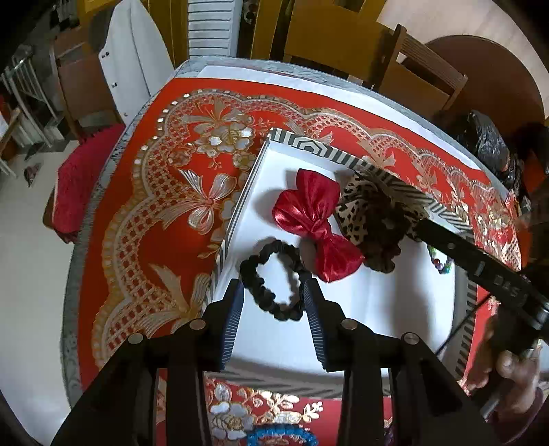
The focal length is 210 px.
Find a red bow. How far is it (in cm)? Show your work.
Pixel: (302, 211)
Opposite edges: (296, 189), (358, 267)
Size in the image = √((358 − 296)² + (267 − 189)²) = 100 px
Physical size ≈ 9.5 cm
Depth = focal length × physical size / size in the image = 210 × 9.5 / 100 = 19.9 cm
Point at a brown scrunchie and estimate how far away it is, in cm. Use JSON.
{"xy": [370, 219], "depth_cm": 20.2}
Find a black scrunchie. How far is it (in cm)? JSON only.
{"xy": [264, 296], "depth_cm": 17.0}
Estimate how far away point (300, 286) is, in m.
0.18
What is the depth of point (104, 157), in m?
0.53
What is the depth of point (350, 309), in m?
0.18
